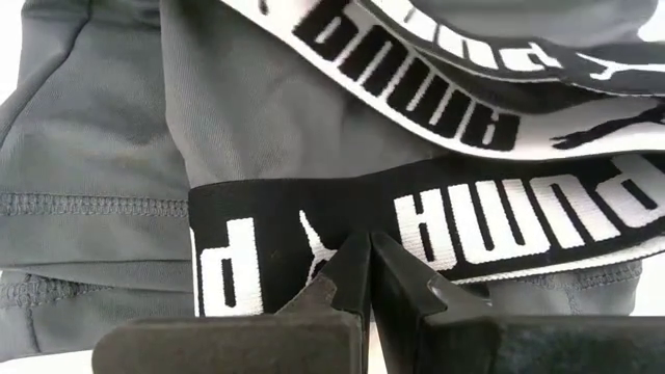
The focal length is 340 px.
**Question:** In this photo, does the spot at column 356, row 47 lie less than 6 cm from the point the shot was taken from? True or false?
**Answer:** false

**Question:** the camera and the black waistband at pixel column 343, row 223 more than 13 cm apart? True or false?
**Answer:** false

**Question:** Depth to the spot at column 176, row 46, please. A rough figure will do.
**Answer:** roughly 11 cm

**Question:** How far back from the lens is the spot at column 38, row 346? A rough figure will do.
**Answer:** roughly 10 cm

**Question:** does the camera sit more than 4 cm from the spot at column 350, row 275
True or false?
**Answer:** true

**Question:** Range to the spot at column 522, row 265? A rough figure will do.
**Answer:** roughly 10 cm

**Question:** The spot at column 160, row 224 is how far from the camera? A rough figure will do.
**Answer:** roughly 10 cm

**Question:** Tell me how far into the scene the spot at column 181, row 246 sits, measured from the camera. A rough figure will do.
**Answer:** roughly 10 cm

